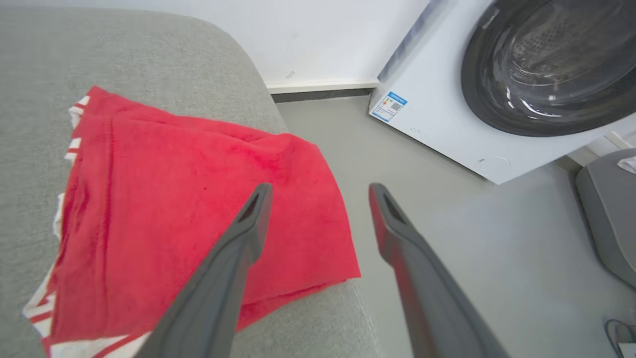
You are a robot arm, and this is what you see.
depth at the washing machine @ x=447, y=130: 83 centimetres
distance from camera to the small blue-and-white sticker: 86 centimetres
